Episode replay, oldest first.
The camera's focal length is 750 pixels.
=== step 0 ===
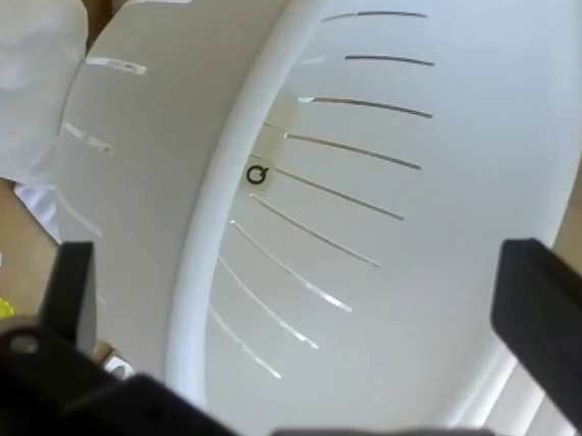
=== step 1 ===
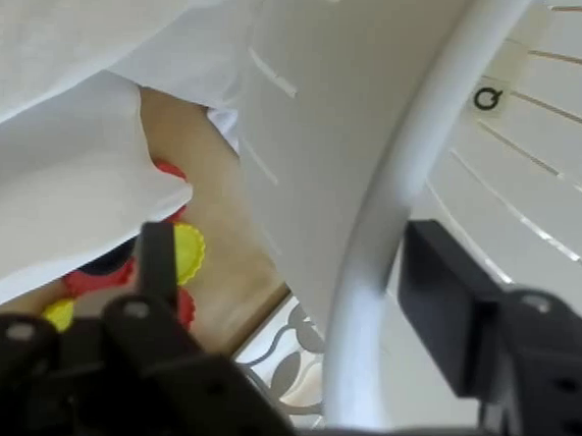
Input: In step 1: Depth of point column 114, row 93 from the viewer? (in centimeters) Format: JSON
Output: {"answer_cm": 28.0}
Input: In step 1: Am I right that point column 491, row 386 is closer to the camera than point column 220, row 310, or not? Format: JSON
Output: {"answer": true}
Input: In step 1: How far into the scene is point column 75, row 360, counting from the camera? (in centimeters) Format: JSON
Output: {"answer_cm": 11.5}
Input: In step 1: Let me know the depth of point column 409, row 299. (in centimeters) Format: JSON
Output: {"answer_cm": 17.2}
